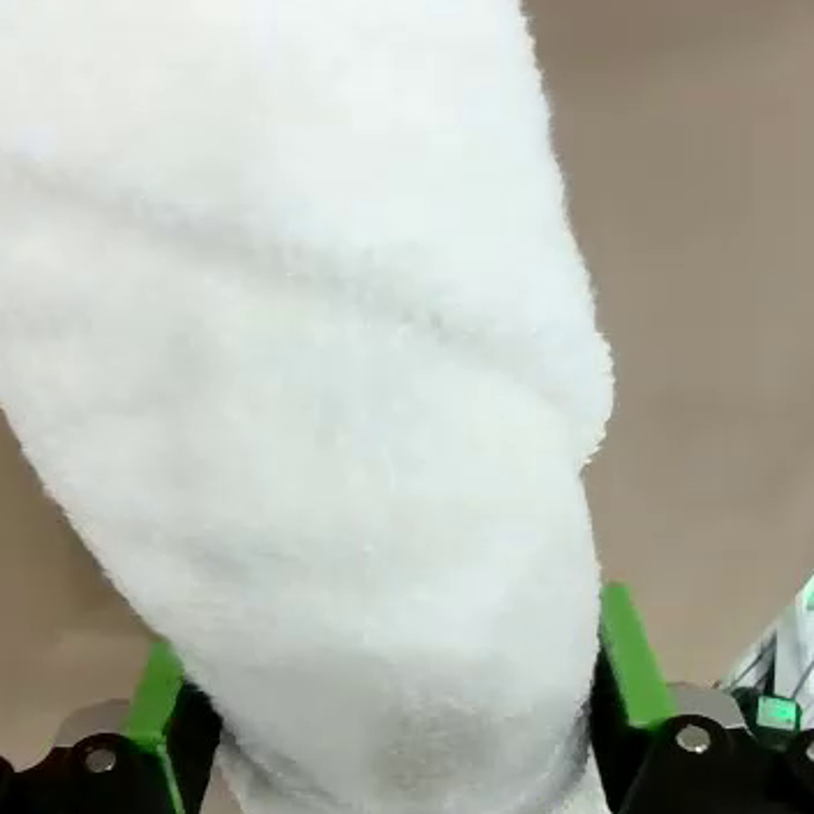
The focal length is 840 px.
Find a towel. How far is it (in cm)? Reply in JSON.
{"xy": [276, 361], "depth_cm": 8.7}
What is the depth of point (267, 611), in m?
0.10
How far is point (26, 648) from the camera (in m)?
0.15
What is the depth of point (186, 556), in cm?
9.5
